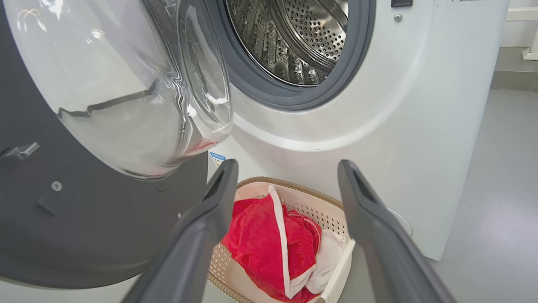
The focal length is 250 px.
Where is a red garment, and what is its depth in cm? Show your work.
Position in the image: (253, 238)
Edges: (253, 282), (298, 214)
Size in pixels = √((298 − 253)² + (282 − 214)²) = 82 px
Real size ≈ 14.4 cm
Distance from the camera = focal length × real size ÷ size in pixels = 250 × 14.4 ÷ 82 = 43.9 cm
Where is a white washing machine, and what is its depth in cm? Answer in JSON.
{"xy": [372, 101], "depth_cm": 36.1}
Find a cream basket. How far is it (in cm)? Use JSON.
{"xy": [315, 205], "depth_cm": 50.4}
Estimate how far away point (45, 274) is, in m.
0.157
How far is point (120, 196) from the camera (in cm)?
21.0
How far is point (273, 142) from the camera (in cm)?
52.4
